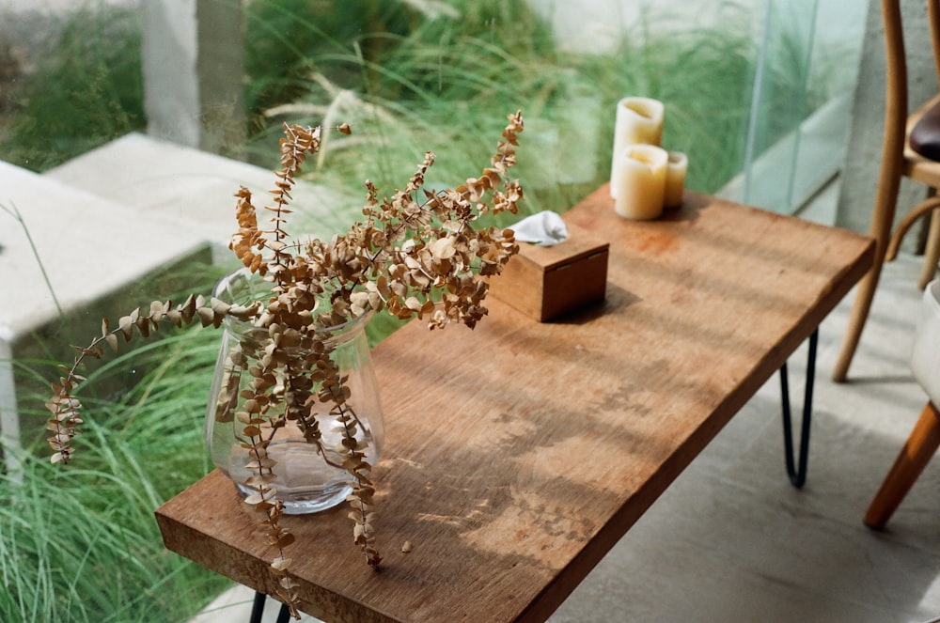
Looking through the camera, the small wooden box located at (555,276) is about 2.4 meters away.
Weighing the clear glass vase located at (292,431) against the black hairpin table leg located at (806,417) for camera distance, the nearer is the clear glass vase.
The length of the small wooden box located at (555,276) is about 0.2 meters.
Side to side, the width of the clear glass vase located at (292,431) is about 0.2 meters.
The distance from the camera to the cream colored candle located at (635,128) comes out to 2.8 meters.
